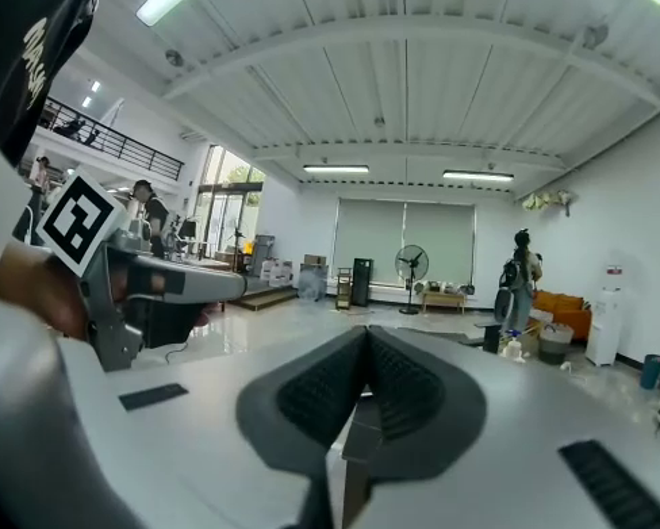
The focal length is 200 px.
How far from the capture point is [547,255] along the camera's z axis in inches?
91.54

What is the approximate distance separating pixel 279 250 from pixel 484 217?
5.081 m

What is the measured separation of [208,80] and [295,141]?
5.250ft

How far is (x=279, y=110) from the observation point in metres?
2.189

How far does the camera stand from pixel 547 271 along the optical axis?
92.08 inches

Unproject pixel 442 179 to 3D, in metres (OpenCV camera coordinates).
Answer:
(2.309, -1.734, 3.536)

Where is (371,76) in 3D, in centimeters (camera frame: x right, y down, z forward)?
(31.7, -177.3, 141.7)

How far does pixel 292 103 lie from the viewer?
202.9 centimetres

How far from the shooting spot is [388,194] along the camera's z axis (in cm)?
440.3

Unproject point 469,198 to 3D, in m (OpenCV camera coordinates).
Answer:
(3.120, -1.426, 3.718)

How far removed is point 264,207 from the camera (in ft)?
18.199

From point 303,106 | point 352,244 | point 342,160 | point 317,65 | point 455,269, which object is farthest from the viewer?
point 352,244

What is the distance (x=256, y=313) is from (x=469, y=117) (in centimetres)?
409.8

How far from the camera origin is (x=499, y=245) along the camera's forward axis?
351.6 centimetres

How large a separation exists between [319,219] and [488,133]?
3.996m

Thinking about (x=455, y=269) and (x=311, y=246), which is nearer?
(x=455, y=269)

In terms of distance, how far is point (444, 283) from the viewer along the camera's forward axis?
13.327 feet

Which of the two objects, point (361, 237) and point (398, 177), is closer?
point (398, 177)

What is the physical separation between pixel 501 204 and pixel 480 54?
3770mm

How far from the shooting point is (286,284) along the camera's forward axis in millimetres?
5007

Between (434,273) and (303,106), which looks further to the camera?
(434,273)

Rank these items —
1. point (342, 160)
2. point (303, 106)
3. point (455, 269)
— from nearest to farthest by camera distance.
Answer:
point (303, 106)
point (342, 160)
point (455, 269)

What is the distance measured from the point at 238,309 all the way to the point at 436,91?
160.46 inches
